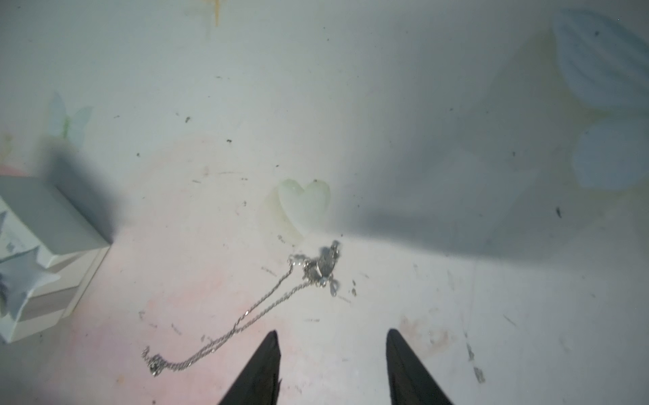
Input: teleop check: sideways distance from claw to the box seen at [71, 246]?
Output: 165 millimeters left, approximately.
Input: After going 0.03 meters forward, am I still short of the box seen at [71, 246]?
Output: yes
